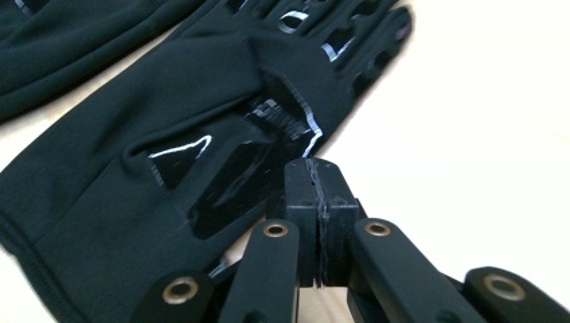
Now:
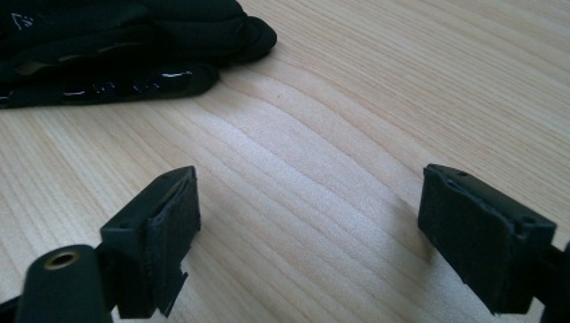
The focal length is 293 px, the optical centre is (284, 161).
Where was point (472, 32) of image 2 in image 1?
out of view
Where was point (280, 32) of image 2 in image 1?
out of view
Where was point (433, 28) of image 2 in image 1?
out of view
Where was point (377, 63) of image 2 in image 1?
out of view
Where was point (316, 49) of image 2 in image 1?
out of view
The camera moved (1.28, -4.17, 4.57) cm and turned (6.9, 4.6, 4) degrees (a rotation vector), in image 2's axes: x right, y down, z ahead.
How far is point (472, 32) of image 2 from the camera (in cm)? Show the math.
Same point in image 1: out of view, so can't triangulate
Estimated depth ≈ 15.4 cm
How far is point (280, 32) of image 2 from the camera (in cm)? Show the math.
Same point in image 1: out of view, so can't triangulate
Estimated depth ≈ 15.3 cm
